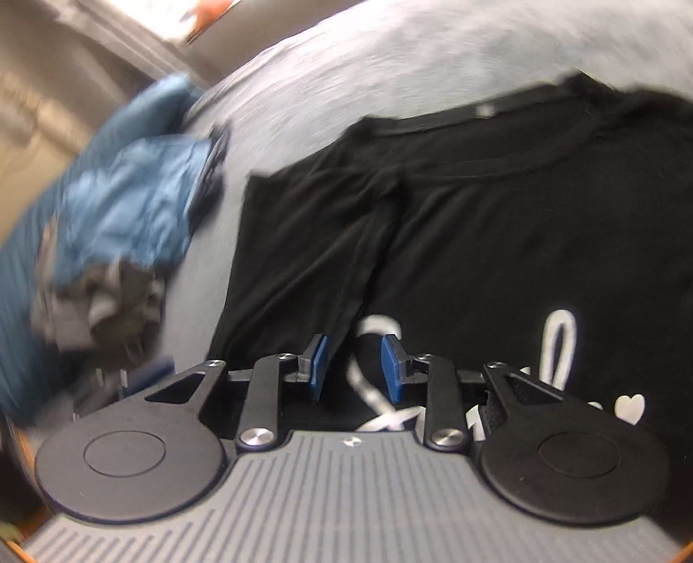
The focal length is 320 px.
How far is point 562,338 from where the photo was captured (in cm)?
14.0

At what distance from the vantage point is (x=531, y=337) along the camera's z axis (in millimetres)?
150

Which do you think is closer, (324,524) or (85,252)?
(324,524)

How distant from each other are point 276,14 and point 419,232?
1391 millimetres

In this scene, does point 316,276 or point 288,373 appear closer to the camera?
point 288,373

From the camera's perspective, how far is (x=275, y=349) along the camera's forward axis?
0.751 feet

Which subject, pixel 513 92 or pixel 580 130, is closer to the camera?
pixel 580 130

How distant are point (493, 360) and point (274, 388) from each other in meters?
0.126

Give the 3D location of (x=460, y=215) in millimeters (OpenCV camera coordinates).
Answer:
(71, -34, 201)

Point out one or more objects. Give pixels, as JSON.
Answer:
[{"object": "blue pillow", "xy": [26, 277]}]

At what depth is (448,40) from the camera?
29.7 centimetres

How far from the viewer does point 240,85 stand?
1.952ft

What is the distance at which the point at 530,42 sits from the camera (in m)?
0.233

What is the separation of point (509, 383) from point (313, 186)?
0.243 m

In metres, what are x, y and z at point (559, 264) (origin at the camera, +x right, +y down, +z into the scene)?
(0.117, -0.002, 0.155)

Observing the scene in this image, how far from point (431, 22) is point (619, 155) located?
1.049 ft

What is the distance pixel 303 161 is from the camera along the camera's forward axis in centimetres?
31.3

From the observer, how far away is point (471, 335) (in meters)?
0.168
